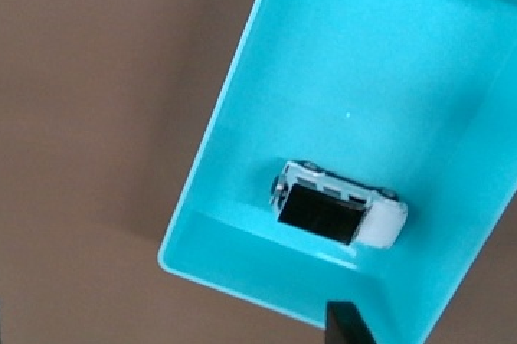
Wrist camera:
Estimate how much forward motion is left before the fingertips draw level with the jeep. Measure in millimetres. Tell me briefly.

Around 299 millimetres forward.

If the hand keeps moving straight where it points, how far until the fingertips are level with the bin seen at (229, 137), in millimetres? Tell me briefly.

The bin: 328 millimetres.

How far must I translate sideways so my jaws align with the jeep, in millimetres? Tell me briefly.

129 millimetres to the right, approximately.

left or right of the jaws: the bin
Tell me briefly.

Going by the photo, right.

